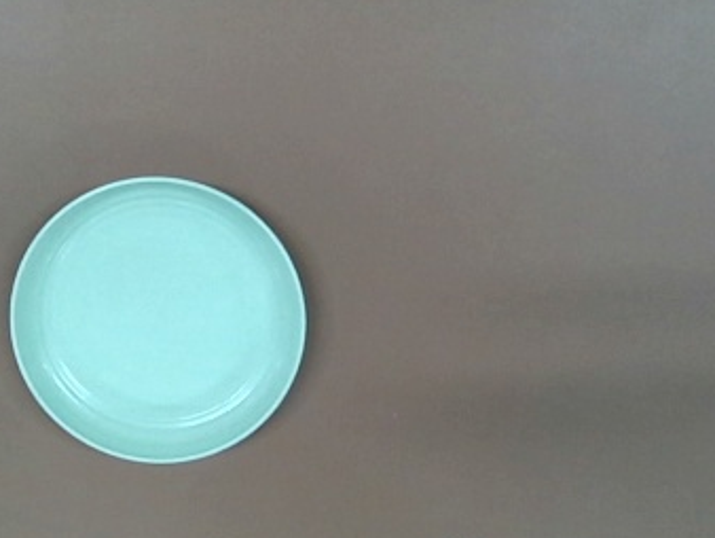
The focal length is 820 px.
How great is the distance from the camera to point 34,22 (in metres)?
0.513

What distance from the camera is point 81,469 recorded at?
22.75 inches

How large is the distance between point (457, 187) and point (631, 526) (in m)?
0.287

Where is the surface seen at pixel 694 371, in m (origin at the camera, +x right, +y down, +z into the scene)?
(0.238, 0.073, 0.613)

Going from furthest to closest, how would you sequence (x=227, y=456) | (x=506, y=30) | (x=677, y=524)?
1. (x=677, y=524)
2. (x=227, y=456)
3. (x=506, y=30)

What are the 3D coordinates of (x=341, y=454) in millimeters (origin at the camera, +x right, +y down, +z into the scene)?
(-13, 134, 596)

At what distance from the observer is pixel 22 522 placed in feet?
1.907

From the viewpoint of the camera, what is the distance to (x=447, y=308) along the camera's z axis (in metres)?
0.583

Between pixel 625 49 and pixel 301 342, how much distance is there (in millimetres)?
289

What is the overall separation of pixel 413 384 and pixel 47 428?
265 mm

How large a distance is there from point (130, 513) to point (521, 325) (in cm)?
31.4

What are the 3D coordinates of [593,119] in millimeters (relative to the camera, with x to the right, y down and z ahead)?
(156, -100, 569)

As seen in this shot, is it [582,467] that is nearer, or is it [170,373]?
[170,373]

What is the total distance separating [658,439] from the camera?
2.035 ft

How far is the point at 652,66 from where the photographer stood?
566mm

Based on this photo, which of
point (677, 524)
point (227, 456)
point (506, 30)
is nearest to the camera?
point (506, 30)

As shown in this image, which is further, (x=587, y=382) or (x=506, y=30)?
(x=587, y=382)

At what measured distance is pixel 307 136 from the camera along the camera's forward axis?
549 millimetres

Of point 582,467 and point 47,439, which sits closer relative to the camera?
point 47,439

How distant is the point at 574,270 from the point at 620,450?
14.0 centimetres

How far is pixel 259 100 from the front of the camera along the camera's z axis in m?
0.540

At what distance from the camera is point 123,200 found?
0.531 metres

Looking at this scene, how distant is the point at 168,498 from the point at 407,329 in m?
0.214
